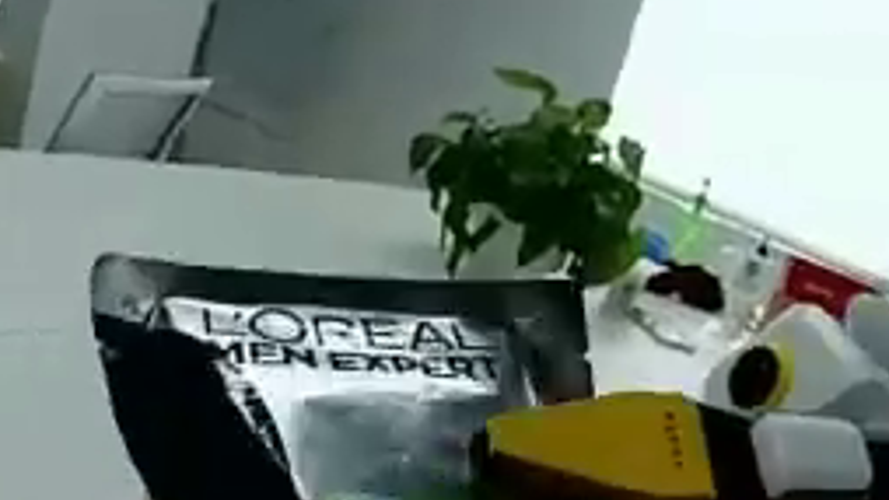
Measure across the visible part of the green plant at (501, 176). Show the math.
True size ≈ 34.6 cm
Edges: (421, 176), (638, 176)
Apparent size = 638 - 421 = 217 px
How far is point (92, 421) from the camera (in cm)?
50.0
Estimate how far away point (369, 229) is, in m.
1.291
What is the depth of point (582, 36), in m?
2.673
